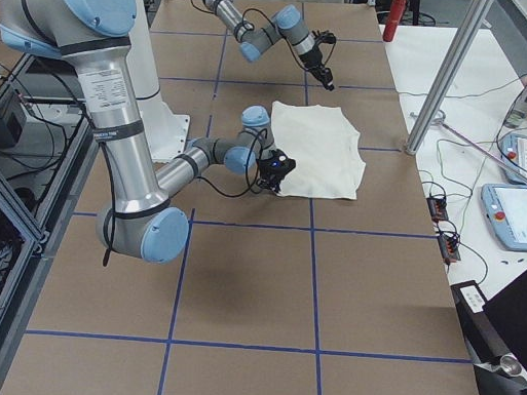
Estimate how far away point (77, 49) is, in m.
0.588
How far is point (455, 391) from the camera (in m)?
0.954
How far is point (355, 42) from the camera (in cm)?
193.4
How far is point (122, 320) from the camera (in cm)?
105.9
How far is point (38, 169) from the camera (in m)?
2.427
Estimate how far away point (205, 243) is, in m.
1.211
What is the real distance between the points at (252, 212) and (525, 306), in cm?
77.6
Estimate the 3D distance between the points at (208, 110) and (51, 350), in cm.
108.3
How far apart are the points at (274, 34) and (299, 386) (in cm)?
118.4
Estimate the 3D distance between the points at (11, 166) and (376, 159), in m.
2.231
